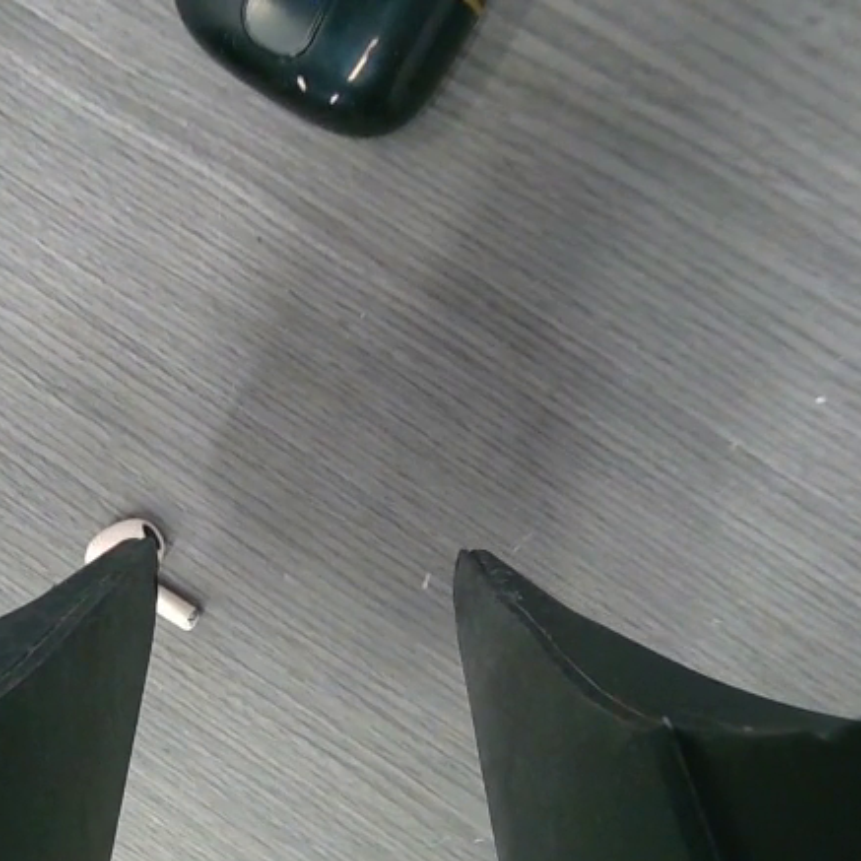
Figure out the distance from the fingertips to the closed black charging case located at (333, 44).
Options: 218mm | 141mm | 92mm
92mm
